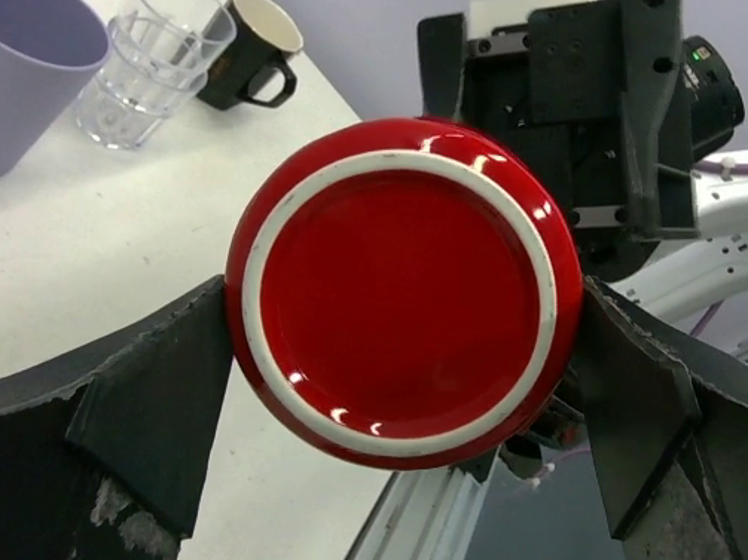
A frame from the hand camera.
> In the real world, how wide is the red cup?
79 millimeters
